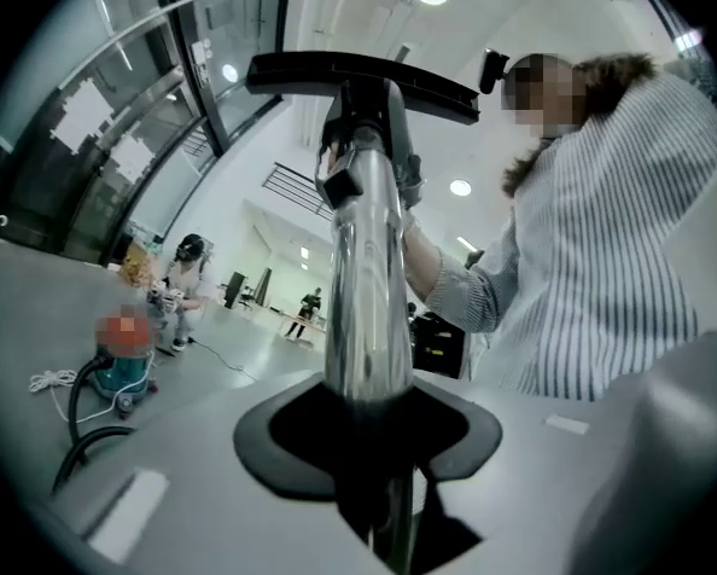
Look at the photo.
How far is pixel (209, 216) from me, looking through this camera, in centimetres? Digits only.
280.0

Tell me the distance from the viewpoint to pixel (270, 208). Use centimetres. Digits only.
383.1

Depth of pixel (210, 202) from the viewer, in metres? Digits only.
2.629

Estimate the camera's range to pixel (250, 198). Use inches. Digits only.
145.1

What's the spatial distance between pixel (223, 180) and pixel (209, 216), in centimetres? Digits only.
74.1

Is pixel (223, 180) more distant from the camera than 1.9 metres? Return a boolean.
true

